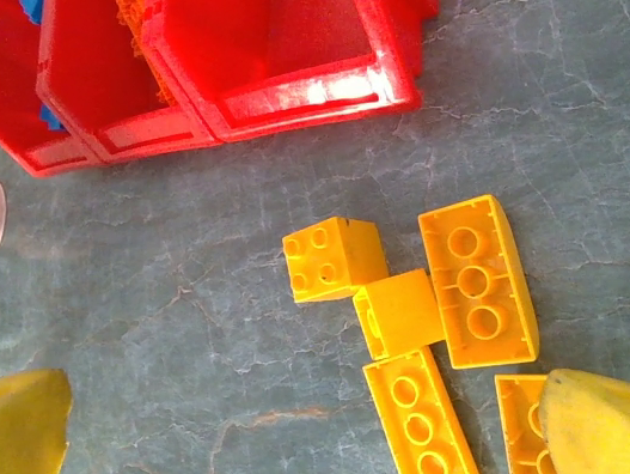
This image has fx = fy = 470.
is the camera less than 40 centimetres away from the table at 216,412
A) No B) Yes
B)
the camera and the spot at pixel 507,32 less than 50 centimetres apart?
A) No B) Yes
B)
Need depth of the spot at pixel 102,389 from the camera.
A) 37.4 centimetres B) 17.1 centimetres
A)
